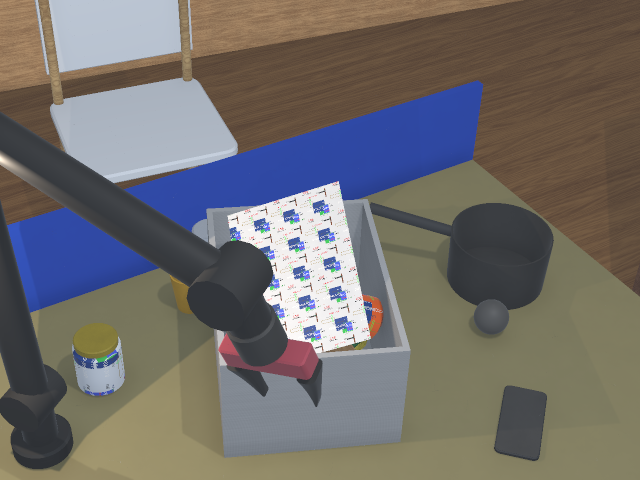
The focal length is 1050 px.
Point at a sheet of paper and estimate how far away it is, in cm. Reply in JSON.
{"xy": [308, 266], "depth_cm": 177.9}
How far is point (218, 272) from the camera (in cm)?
121.9
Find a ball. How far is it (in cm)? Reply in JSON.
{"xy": [491, 316], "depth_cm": 196.0}
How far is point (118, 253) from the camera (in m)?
2.067
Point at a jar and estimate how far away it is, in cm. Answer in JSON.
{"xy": [98, 359], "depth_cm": 179.8}
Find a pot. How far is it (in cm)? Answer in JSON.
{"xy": [494, 244], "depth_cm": 219.8}
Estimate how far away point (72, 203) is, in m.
1.285
